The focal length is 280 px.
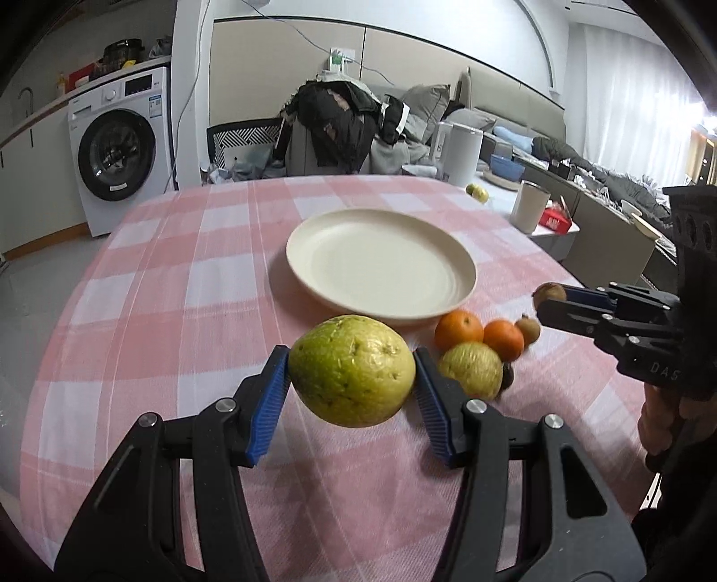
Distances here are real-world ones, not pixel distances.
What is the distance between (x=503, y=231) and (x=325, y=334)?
1.523ft

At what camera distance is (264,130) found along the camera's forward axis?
5.562 feet

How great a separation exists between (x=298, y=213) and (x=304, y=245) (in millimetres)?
117

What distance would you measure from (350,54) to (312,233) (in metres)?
1.918

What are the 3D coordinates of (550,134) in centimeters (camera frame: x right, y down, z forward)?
(235.0, -175.0, 226.4)

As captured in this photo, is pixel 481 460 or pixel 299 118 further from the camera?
pixel 299 118

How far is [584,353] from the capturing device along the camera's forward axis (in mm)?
218

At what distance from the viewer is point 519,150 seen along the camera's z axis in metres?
1.566

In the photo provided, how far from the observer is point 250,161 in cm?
177.0

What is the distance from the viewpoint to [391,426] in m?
0.163

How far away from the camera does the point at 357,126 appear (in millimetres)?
1066

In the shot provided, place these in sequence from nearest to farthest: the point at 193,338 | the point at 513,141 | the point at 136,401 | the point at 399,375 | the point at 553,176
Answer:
the point at 399,375, the point at 136,401, the point at 193,338, the point at 553,176, the point at 513,141

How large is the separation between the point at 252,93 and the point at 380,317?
1979 mm

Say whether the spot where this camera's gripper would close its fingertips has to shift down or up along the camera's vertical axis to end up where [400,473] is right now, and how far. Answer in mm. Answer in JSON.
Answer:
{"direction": "down", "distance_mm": 82}

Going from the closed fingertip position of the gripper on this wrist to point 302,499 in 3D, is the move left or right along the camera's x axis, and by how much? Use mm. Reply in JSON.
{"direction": "left", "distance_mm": 27}

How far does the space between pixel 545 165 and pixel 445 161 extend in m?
0.744

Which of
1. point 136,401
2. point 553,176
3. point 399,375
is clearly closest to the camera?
point 399,375

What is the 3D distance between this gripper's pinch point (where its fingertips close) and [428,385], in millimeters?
49

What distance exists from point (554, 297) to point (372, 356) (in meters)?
0.141

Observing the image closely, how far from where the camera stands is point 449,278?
11.52 inches

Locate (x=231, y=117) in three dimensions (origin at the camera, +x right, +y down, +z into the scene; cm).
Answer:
(-84.1, -116.0, 155.2)

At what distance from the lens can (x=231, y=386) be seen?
17.1cm

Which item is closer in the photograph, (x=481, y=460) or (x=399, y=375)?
(x=481, y=460)

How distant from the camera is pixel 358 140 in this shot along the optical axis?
1109mm

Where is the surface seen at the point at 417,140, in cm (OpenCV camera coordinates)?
(37.3, -80.0, 138.3)

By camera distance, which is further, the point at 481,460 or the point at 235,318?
the point at 235,318

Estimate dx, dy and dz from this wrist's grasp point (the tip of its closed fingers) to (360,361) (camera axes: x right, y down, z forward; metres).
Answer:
(0.003, -0.007, -0.037)
